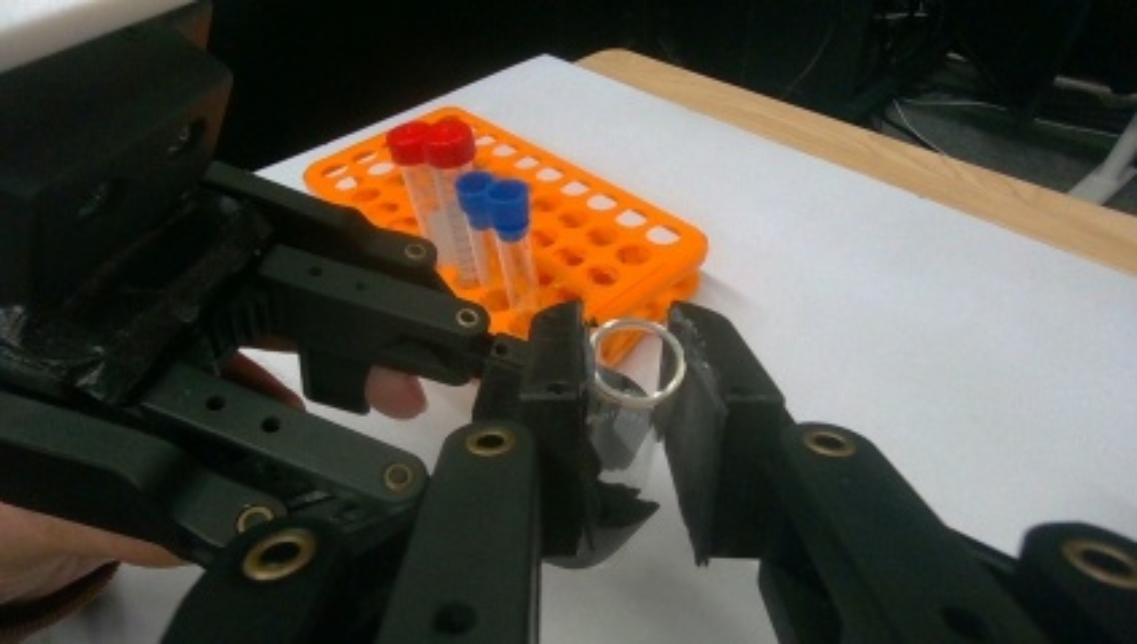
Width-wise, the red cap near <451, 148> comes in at 2.0 centimetres.
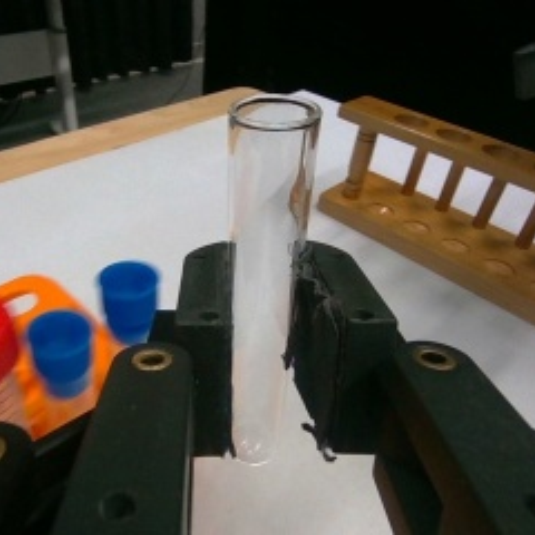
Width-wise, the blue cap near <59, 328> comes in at 1.3 centimetres.
